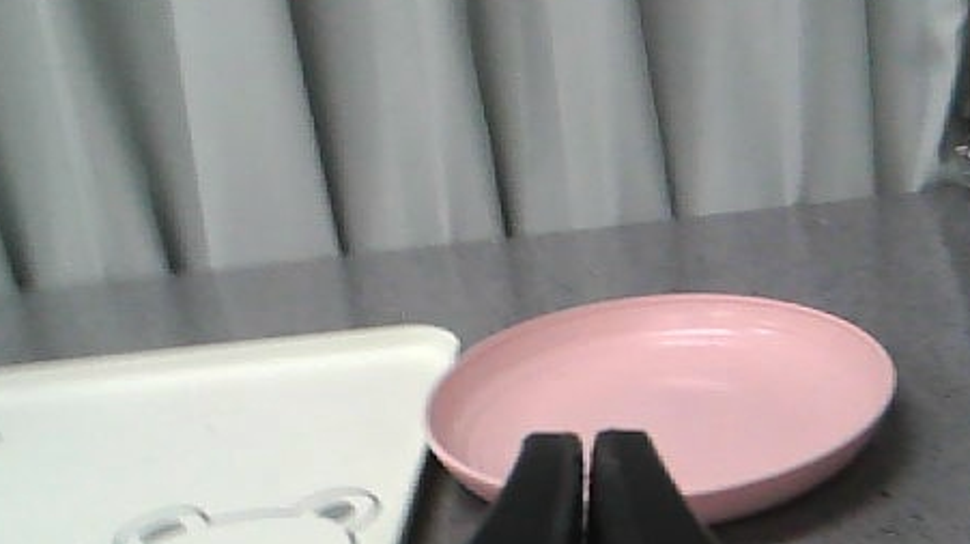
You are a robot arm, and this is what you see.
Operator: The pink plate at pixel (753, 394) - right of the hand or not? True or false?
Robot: True
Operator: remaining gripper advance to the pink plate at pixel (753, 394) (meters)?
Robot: 0.320 meters
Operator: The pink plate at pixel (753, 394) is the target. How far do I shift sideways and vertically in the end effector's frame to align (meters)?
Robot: Right: 0.076 meters / down: 0.164 meters
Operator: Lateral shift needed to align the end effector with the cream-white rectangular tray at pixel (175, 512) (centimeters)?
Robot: Left: 16.7 centimeters
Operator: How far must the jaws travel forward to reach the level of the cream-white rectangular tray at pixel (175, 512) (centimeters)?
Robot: 27.0 centimeters
